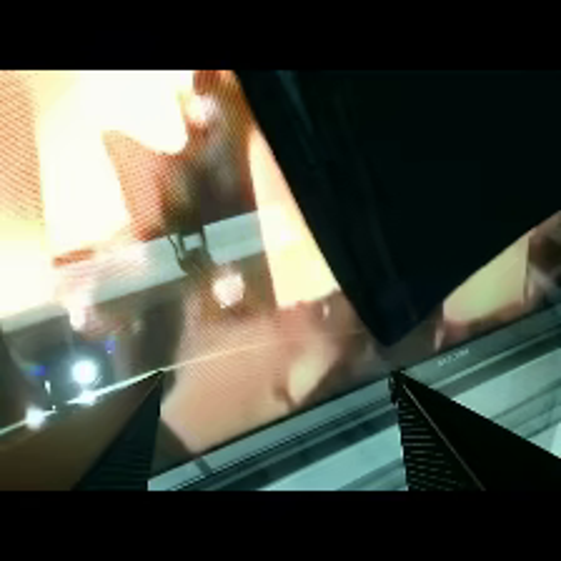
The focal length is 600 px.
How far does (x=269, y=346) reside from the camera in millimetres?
280

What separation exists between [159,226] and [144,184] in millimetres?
18

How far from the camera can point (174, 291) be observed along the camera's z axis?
249mm

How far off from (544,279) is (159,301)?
0.225 meters

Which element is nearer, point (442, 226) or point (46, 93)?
point (46, 93)

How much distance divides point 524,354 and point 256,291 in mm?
188

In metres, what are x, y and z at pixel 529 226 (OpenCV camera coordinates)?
(0.144, -0.034, 0.323)

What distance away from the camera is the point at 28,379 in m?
0.237

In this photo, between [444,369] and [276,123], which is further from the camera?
[444,369]

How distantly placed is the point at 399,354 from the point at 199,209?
140 millimetres

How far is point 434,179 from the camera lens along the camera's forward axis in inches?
11.22

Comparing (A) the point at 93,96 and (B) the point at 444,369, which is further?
(B) the point at 444,369

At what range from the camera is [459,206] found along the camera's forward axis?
11.71 inches

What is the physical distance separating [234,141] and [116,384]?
11.2cm

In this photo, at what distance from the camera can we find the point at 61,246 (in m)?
0.223

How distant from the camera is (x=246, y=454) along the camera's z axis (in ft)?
0.973

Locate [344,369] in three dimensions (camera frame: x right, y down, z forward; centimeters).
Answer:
(4.2, 4.0, 30.4)

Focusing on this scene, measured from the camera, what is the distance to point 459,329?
32.9 centimetres

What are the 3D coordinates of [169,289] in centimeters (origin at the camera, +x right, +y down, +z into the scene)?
(-3.8, 0.0, 24.8)

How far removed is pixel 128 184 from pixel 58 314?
57 millimetres

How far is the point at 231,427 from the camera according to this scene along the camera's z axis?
0.287 meters
